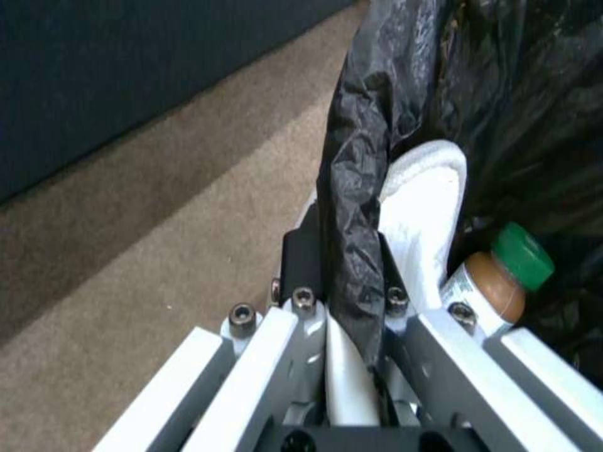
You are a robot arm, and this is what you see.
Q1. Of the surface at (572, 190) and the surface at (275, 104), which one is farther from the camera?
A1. The surface at (275, 104), by depth.

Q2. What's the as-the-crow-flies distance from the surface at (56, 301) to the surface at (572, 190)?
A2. Approximately 20.2 in.

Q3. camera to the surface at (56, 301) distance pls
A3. Close to 14.9 in.

